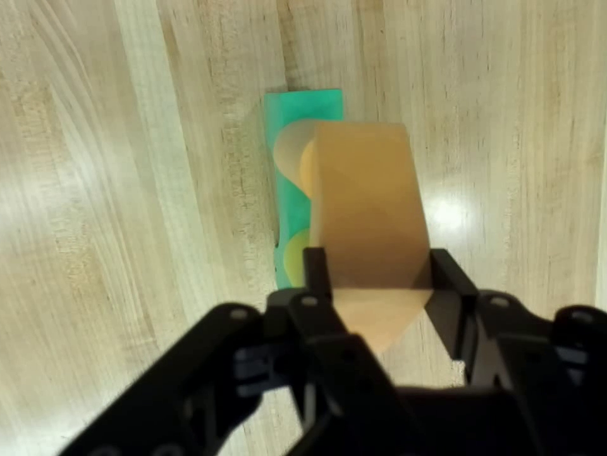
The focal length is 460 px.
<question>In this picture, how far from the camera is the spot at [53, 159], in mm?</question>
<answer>Around 317 mm</answer>
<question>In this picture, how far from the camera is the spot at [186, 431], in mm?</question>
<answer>Around 82 mm</answer>
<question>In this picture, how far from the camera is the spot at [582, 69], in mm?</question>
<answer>Around 381 mm</answer>
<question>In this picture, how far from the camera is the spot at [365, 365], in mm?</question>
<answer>Around 93 mm</answer>
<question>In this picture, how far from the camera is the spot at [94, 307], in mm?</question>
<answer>Around 352 mm</answer>
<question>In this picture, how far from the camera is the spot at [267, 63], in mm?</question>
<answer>Around 329 mm</answer>
